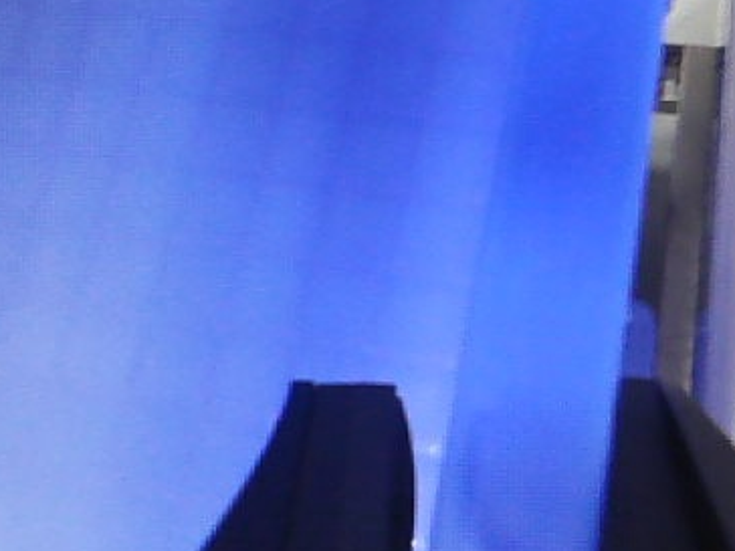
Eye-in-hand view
1. What distance is there between the spot at pixel [263, 97] and the spot at pixel [358, 392] in cm?
18.0 cm
2. whats closer to the camera the spot at pixel [477, 214] or the spot at pixel [358, 392]
The spot at pixel [358, 392]
3. Checking: how far is the spot at pixel [263, 97] from my camera right now in cm?
27.3 cm
4. How distant is the spot at pixel [477, 214] from the spot at pixel [600, 95] in cm?
16.5 cm
5. Estimate the camera's range to the spot at pixel [245, 196]. I need it in cm.
26.3 cm
6. Give the 3D distance separating the spot at pixel [245, 196] and the spot at pixel [392, 192]. I need it in cm.
4.0 cm
7. is the spot at pixel [392, 192] nearer to camera compared to the spot at pixel [600, 95]
Return a boolean.
False
